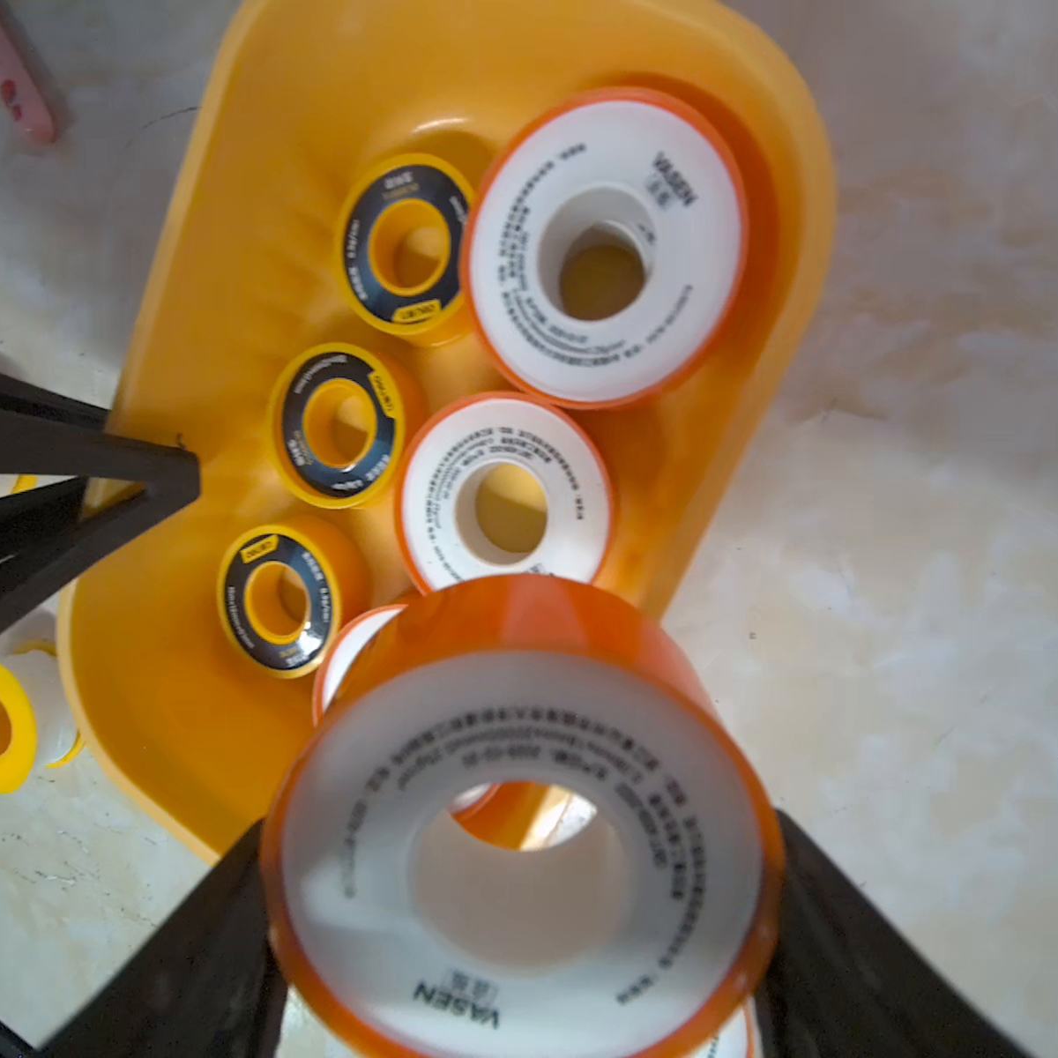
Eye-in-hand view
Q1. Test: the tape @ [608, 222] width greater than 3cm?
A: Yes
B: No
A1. A: Yes

